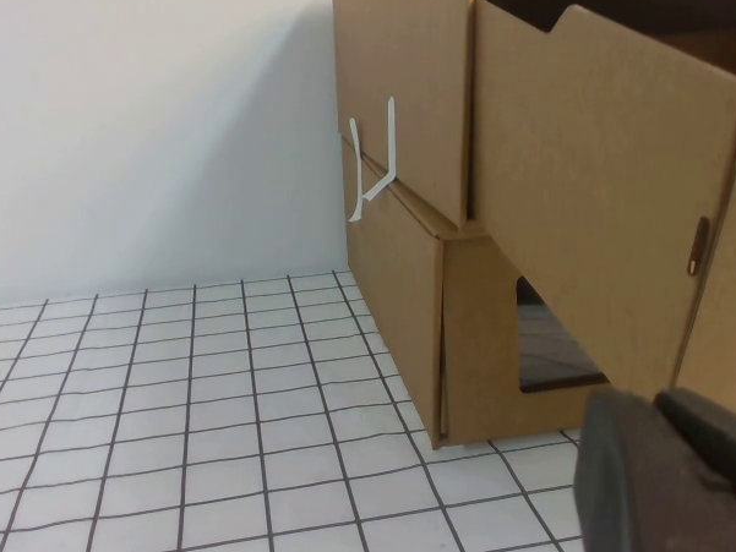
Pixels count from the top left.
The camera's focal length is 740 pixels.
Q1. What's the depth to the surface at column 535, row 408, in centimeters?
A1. 47.7

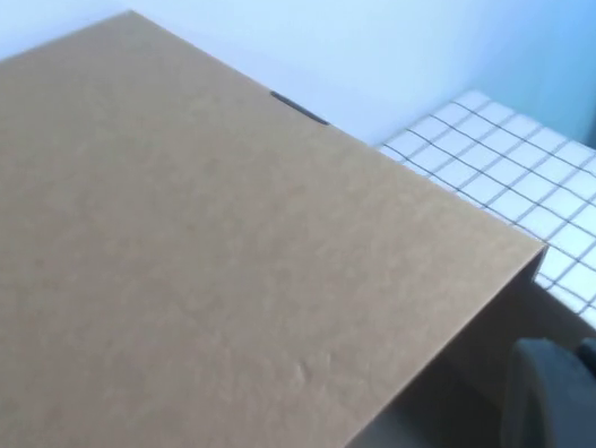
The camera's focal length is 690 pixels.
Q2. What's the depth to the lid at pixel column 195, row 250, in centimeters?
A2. 35.1

